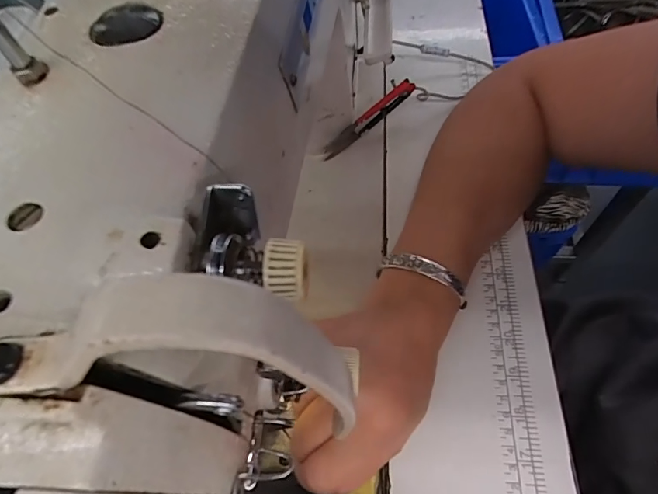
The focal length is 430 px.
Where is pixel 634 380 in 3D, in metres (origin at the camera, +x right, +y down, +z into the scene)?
(0.285, 0.125, 0.392)

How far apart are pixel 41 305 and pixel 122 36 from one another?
87 mm

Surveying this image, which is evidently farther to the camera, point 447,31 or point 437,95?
point 447,31

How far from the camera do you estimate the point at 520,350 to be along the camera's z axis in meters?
0.294

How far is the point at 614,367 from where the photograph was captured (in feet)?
1.345

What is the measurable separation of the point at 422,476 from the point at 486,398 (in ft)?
0.211

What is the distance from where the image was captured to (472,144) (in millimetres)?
300

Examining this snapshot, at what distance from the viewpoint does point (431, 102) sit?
1.356ft

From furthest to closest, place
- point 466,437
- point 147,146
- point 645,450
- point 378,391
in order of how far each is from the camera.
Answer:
point 645,450
point 466,437
point 378,391
point 147,146

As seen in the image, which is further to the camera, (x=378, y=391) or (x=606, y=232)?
(x=606, y=232)

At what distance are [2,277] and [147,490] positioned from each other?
0.052 meters

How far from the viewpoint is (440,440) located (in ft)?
0.885

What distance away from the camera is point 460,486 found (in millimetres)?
256

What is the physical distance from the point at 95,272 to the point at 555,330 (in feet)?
1.595

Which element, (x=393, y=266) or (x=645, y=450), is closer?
(x=393, y=266)

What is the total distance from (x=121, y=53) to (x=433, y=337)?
0.201m

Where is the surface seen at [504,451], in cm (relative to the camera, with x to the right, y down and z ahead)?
(10.9, 12.6, 26.3)

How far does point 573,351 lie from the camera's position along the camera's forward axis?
44.3 centimetres

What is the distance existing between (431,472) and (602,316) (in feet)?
1.041

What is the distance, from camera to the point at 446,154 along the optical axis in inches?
12.12

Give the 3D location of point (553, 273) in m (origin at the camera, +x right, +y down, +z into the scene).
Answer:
(0.566, 0.065, 1.064)

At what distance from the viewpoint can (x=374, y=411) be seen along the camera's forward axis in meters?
0.199

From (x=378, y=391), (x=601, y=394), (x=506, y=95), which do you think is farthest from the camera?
(x=601, y=394)
